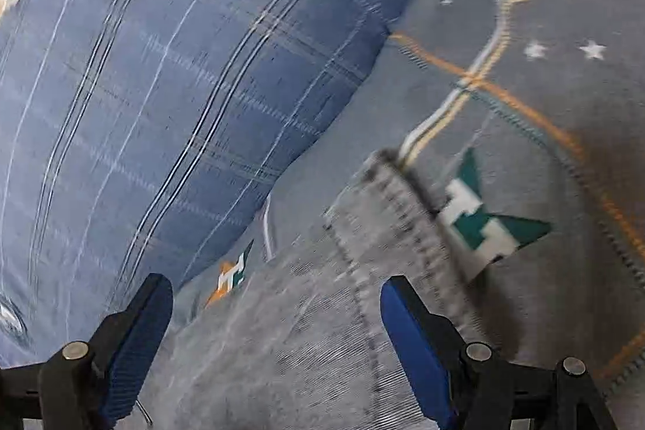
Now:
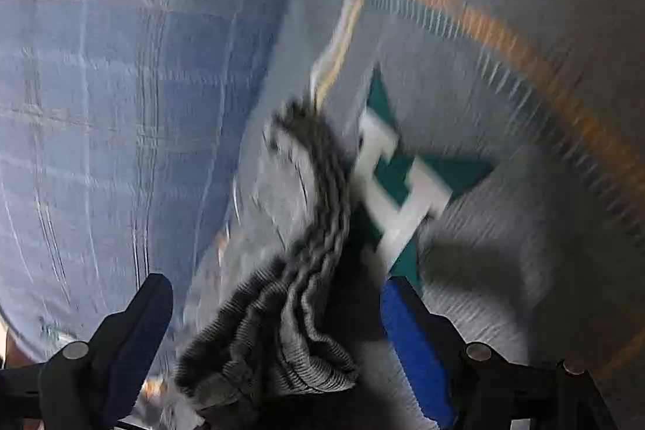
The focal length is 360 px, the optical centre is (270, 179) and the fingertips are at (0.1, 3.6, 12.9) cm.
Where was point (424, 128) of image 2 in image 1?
[504, 200]
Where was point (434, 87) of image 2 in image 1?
[517, 173]
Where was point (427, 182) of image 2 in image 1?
[499, 235]
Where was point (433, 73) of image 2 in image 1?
[518, 164]
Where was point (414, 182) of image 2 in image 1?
[489, 234]
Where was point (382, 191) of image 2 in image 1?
[459, 236]
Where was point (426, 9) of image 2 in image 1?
[521, 120]
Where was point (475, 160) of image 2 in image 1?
[539, 225]
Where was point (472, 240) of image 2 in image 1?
[528, 278]
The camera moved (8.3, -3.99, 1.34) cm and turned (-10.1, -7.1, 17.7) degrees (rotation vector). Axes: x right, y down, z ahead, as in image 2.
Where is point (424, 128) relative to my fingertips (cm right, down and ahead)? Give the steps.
Match in image 1: (504, 200)
Lens distortion: too large to triangulate
Depth ≈ 14.5 cm
Right of the camera ≈ 6.7 cm
Down from the camera ≈ -2.2 cm
Offset = (right, down, depth) - fingertips = (6.7, -2.2, 14.5) - (0.1, 3.6, 12.9) = (6.6, -5.8, 1.6) cm
Between the fingers? no
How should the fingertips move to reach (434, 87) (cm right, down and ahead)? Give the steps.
Match in image 1: (517, 173)
Lens distortion: too large to triangulate
Depth ≈ 14.0 cm
Right of the camera ≈ 7.1 cm
Down from the camera ≈ -4.0 cm
Offset = (right, down, depth) - fingertips = (7.1, -4.0, 14.0) - (0.1, 3.6, 12.9) = (7.0, -7.6, 1.1) cm
Between the fingers? no
